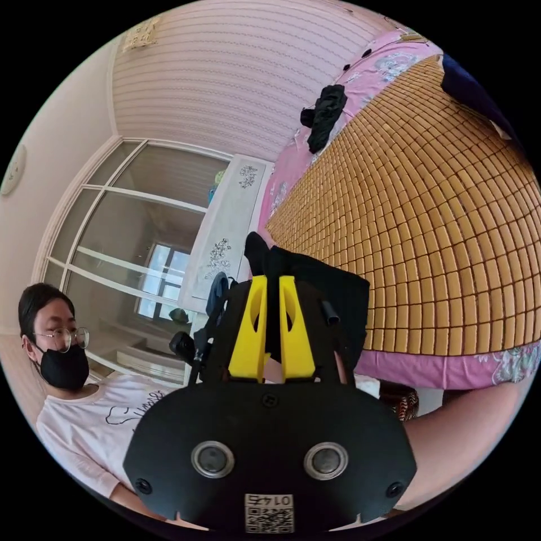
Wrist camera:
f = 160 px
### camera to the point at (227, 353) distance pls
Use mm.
65 millimeters

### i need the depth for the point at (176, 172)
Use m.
1.729 meters

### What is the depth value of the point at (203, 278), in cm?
123.7 centimeters

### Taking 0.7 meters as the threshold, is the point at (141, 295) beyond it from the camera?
yes

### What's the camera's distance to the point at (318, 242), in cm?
51.3 centimeters

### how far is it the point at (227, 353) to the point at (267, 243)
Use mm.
873 millimeters

